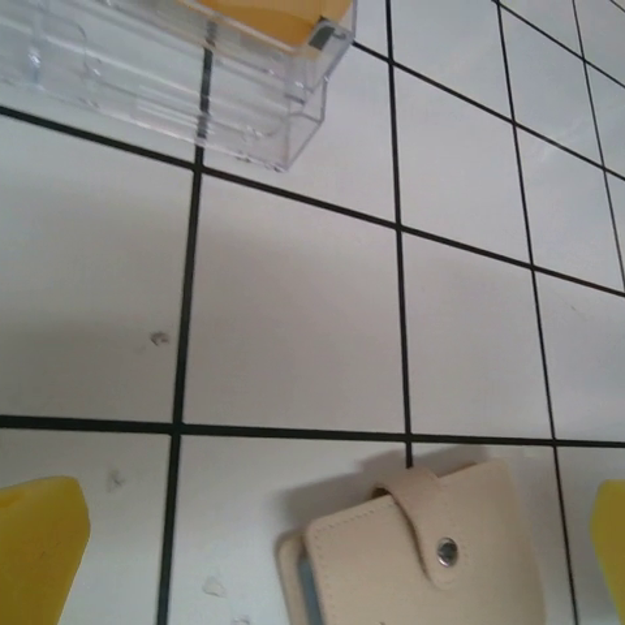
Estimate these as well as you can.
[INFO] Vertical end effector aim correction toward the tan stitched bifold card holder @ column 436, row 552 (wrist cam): Down
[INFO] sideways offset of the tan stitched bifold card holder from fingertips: Right by 4 centimeters
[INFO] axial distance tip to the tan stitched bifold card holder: 6 centimeters
